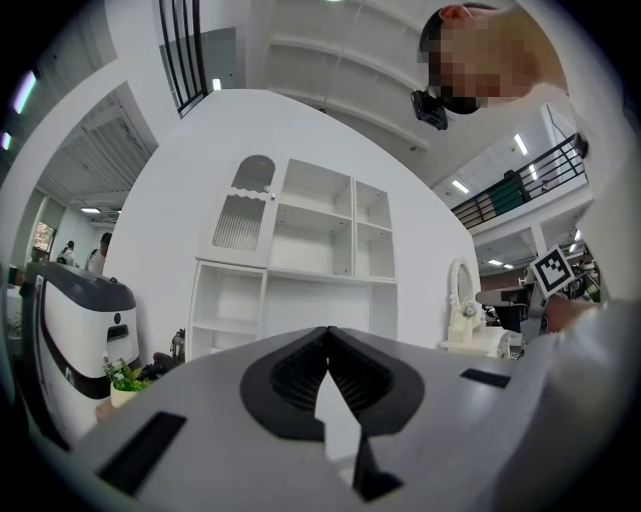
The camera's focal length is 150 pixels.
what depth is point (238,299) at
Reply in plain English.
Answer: Seen from the camera, point (238,299) lies at a depth of 30.4 in.
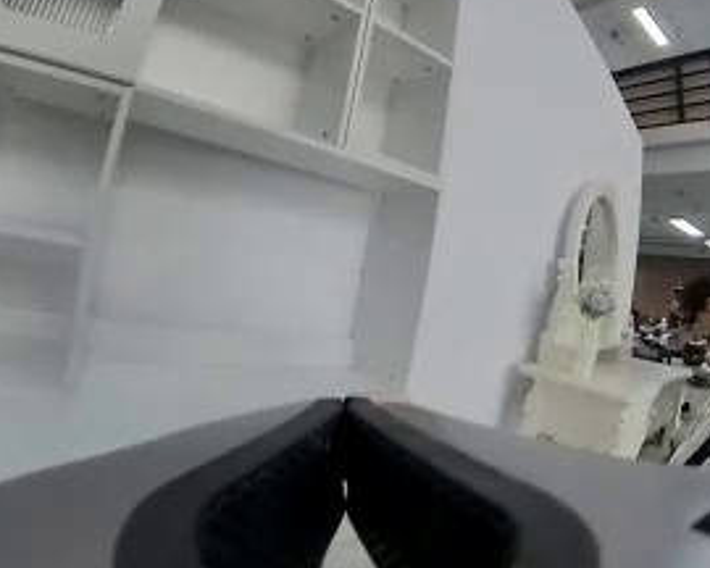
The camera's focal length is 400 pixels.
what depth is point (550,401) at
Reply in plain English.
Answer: Seen from the camera, point (550,401) lies at a depth of 56.2 in.
